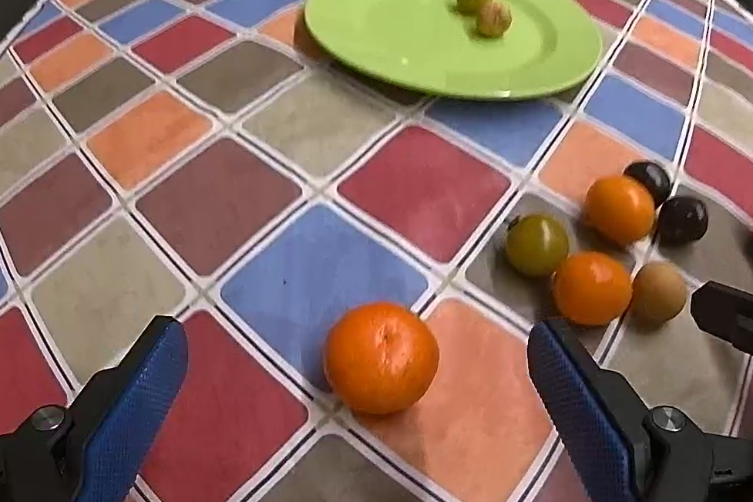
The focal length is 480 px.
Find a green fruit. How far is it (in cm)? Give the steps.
Position in the image: (536, 245)
Edge pixels: (537, 214), (537, 277)
Apparent size = 277 − 214 = 63 px
Actual size ≈ 2.7 cm
Depth = focal length × actual size ÷ apparent size = 480 × 2.7 ÷ 63 = 20.6 cm
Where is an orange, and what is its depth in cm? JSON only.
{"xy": [382, 356], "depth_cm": 14.7}
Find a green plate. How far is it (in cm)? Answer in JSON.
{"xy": [386, 15], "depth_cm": 34.3}
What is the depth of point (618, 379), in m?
0.08
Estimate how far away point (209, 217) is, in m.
0.23
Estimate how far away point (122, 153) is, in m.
0.26
